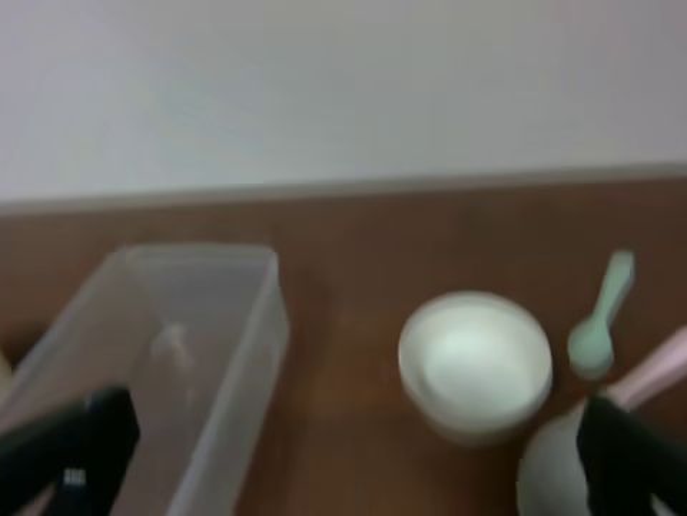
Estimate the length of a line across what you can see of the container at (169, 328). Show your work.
Actual size: about 19.6 cm
Opposite edges: (51, 329), (265, 409)
Size in the image = sqrt((265 - 51)^2 + (409 - 329)^2) = 228 px
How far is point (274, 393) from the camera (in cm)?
42.7
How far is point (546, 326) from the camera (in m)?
0.432
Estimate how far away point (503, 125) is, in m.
0.567
